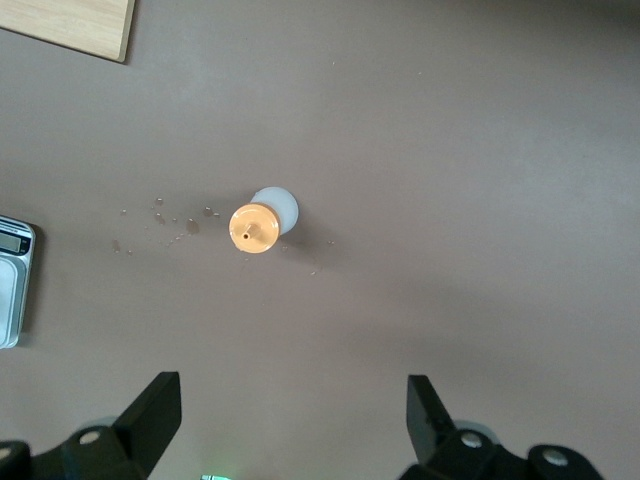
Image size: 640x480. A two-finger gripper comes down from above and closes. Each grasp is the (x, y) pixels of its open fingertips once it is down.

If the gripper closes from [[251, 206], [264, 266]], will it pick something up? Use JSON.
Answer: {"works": true}

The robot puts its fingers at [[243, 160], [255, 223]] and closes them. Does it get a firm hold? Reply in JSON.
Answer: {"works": false, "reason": "finger_hits_object"}

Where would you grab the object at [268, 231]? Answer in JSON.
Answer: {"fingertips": [[244, 202], [253, 272]]}

